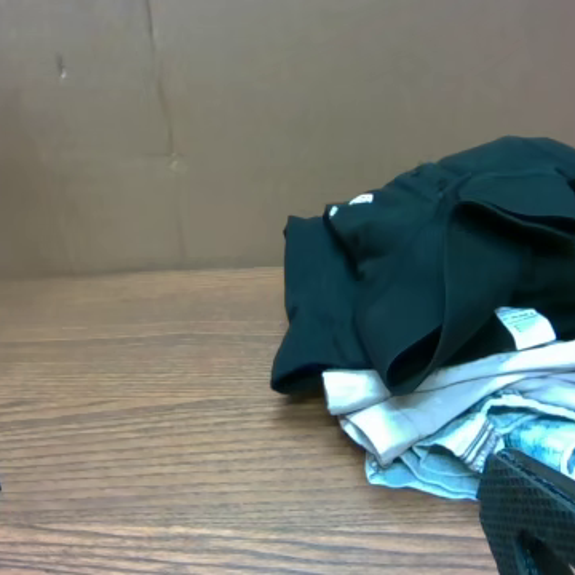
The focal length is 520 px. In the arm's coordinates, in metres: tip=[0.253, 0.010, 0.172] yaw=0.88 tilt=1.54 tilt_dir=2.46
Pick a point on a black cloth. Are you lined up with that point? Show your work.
Black cloth: at (491, 232)
Going straight down, the gripper lands: below the picture
Error right in the picture: about 0.141 m
Error up in the picture: about 0.211 m
Picture right, in the arm's axes = (cos(yaw), sin(yaw)) = (cos(0.88), sin(0.88)) = (0.637, 0.771)
Picture up, in the arm's axes = (-sin(yaw), cos(yaw)) = (-0.771, 0.637)
Move = error right * picture right + error up * picture up = 0.141 * (0.637, 0.771) + 0.211 * (-0.771, 0.637) = (-0.073, 0.243) m
Goal = tip + move = (0.253, 0.010) + (-0.073, 0.243) = (0.180, 0.253) m
Length of the move = sqrt((-0.073)^2 + 0.243^2) = 0.254 m
Lined up (within 0.02 m)? 0.254 >= 0.02, so no
